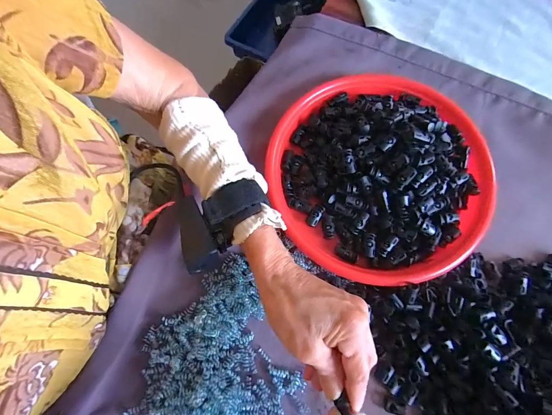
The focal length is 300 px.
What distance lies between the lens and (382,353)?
0.310 m

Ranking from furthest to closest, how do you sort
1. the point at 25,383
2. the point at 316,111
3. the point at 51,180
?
the point at 316,111 → the point at 25,383 → the point at 51,180

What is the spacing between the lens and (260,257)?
0.239 metres

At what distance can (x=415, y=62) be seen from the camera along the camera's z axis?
41.9cm

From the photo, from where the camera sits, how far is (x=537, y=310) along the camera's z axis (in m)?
0.299

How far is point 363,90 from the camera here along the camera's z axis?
0.392 meters

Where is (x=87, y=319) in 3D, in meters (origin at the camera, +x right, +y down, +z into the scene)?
(-0.157, 0.094, 0.255)

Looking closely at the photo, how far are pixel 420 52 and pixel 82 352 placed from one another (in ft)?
1.747

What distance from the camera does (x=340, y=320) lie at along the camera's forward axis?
0.705 feet

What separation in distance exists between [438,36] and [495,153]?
0.194m

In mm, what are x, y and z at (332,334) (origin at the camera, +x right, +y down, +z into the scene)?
(41, 91, 216)

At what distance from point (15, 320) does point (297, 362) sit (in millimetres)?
242

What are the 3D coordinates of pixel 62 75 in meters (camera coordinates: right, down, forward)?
(-0.141, -0.087, 0.201)

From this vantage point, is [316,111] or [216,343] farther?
[316,111]

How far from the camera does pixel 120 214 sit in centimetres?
29.2

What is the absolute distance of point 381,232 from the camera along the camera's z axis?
0.333 metres

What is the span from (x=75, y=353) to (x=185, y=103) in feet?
0.781

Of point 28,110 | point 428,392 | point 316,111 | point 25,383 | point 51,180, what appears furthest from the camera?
point 316,111

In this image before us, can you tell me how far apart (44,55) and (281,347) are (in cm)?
31.4

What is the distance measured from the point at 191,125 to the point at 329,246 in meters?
0.199

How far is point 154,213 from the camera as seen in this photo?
280mm

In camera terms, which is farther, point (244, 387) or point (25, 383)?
point (244, 387)

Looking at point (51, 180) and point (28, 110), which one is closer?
point (28, 110)
